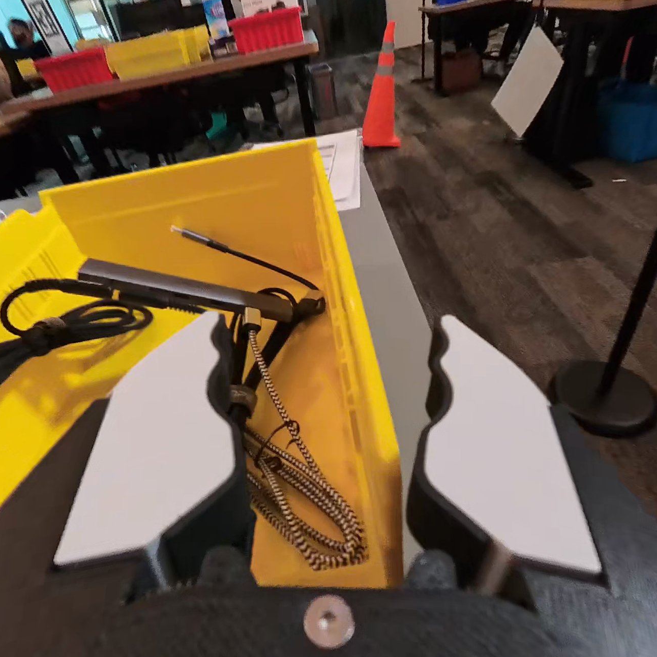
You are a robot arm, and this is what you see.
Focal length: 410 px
(1) Report the depth value at the spot at column 482, row 247. Reply in plain English.
Solution: The depth of the spot at column 482, row 247 is 1.71 meters.
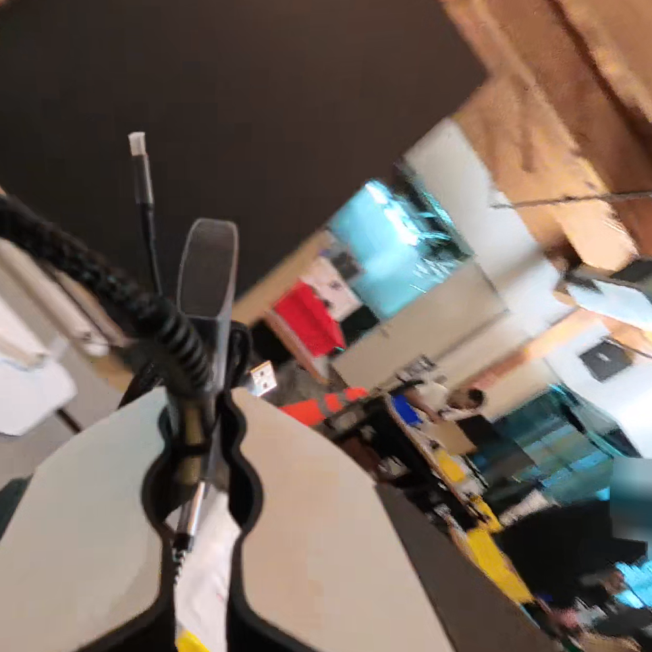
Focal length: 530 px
(2) Report the depth value at the spot at column 9, row 504. Reply in plain English.
Solution: The depth of the spot at column 9, row 504 is 0.08 meters.
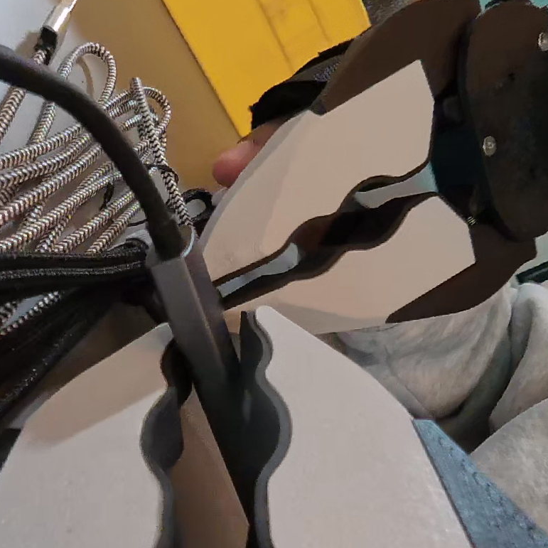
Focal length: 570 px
(3) Report the depth value at the spot at column 133, row 205. Reply in plain English.
Solution: The depth of the spot at column 133, row 205 is 0.21 meters.
